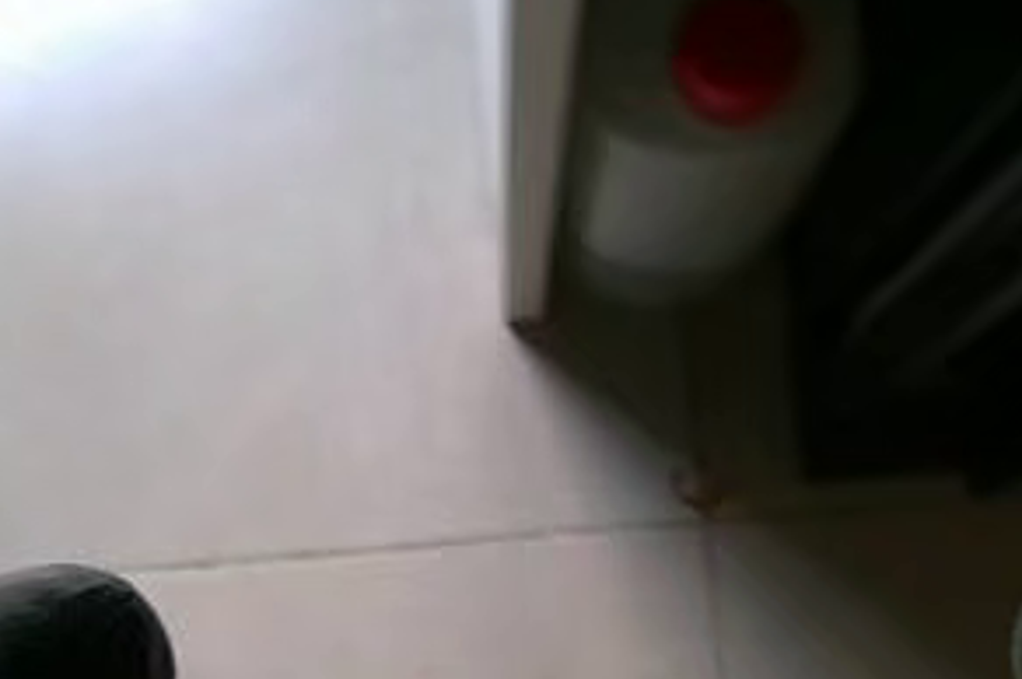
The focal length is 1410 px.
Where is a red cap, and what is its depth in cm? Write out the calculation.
Location: (719, 110)
Edges: (687, 101), (786, 2)
Size in pixels = sqrt((786 - 687)^2 + (101 - 2)^2) = 140 px
Physical size: about 4.6 cm
Depth = focal length * physical size / size in pixels = 1410 * 4.6 / 140 = 46.3 cm
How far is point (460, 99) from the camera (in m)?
0.711
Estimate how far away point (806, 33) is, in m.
0.471
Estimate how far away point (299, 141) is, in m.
0.714
